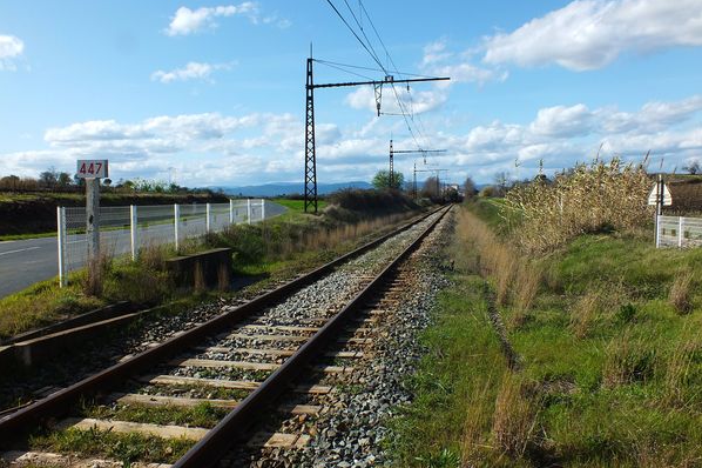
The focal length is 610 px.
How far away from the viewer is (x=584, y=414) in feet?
17.5

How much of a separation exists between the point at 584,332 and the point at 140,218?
1077 centimetres

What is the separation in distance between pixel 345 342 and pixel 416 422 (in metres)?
3.44

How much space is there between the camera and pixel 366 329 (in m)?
9.40

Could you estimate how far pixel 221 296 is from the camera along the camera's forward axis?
1248 centimetres

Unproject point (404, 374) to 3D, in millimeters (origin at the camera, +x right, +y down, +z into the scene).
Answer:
(596, 1566, 6832)

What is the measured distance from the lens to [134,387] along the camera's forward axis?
6523mm

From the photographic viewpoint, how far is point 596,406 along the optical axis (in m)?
5.54

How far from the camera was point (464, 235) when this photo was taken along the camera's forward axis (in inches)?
1289

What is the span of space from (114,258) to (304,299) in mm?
4281

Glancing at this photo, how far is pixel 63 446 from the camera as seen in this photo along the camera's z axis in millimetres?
4953

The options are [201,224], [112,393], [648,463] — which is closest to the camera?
[648,463]

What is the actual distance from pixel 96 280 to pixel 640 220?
15588 millimetres

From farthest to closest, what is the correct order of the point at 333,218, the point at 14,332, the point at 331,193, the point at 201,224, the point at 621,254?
1. the point at 331,193
2. the point at 333,218
3. the point at 201,224
4. the point at 621,254
5. the point at 14,332

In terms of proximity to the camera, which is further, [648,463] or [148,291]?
[148,291]

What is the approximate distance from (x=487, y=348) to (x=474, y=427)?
9.30 feet

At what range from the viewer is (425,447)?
477 cm

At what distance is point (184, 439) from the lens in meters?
5.05

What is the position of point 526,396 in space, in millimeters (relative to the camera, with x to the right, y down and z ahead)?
(1633, 1513, 5695)

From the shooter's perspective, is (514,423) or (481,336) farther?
(481,336)

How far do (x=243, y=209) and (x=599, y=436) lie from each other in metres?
23.2

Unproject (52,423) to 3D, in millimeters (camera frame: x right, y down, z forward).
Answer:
(-2637, 1673, 5402)

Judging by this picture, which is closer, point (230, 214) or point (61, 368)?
point (61, 368)
